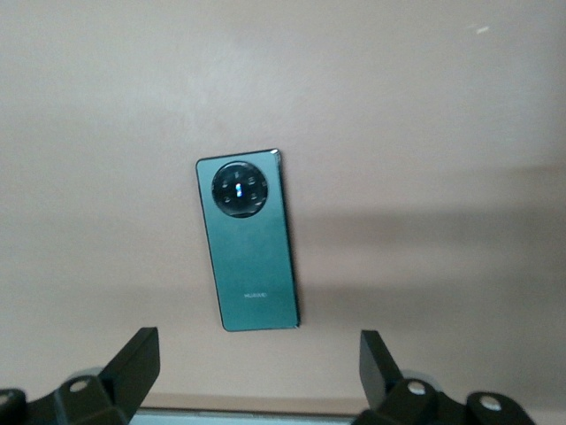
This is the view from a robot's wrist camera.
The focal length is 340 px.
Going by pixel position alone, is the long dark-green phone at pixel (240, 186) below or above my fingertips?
Above.

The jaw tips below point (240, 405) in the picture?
No.

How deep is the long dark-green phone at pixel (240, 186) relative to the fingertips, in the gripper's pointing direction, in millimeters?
Roughly 135 mm.

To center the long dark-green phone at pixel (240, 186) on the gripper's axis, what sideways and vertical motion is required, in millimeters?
25 mm left; 68 mm up.

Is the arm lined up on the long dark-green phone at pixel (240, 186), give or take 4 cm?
No.

